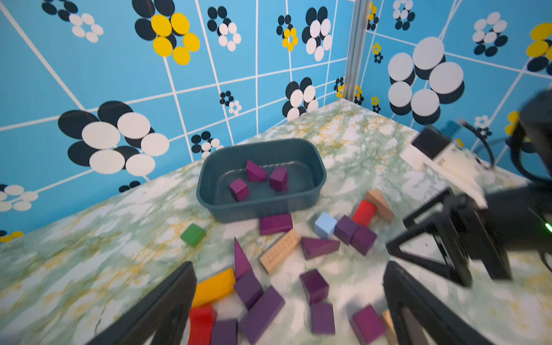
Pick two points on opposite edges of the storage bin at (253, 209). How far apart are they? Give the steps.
True size ~ 16.7 cm
Opposite edges: (255, 142), (266, 216)
Size in pixels = sqrt((266 - 255)**2 + (216 - 142)**2) = 75 px
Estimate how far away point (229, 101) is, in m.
0.52
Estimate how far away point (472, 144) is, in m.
0.55
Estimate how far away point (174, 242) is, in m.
0.35
